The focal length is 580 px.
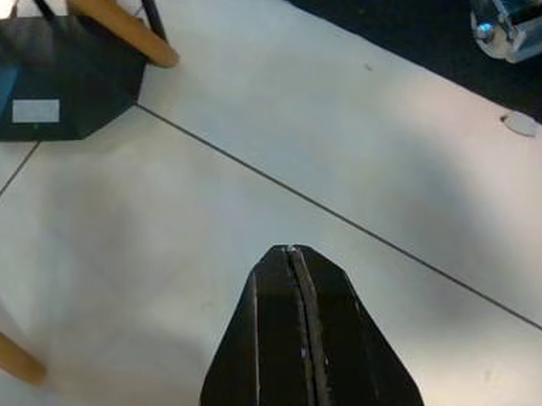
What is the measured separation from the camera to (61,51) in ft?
2.150

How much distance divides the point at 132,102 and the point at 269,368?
24.49 inches

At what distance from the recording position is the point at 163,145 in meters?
0.649

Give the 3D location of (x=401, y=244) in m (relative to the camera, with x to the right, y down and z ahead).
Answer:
(0.136, 0.043, 0.611)

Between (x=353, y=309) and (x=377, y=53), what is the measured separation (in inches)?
24.71

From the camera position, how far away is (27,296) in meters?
0.603

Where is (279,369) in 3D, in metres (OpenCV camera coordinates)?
(0.001, 0.021, 0.074)

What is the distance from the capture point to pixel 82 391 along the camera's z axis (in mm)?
571

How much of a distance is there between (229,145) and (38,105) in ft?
0.736

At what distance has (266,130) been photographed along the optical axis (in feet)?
2.125

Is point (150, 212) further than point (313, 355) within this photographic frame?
Yes

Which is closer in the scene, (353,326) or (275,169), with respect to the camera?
(353,326)

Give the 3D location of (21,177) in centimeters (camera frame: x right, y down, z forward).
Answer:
(-28.7, -2.9, 64.7)

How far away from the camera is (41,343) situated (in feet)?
1.924

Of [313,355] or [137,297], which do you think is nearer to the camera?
[313,355]

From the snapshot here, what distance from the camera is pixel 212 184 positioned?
24.87 inches

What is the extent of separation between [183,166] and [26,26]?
0.258m

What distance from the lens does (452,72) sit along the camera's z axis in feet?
2.179

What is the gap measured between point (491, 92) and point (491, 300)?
0.765 ft

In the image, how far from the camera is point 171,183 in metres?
0.635

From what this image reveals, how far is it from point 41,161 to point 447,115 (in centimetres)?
46.5
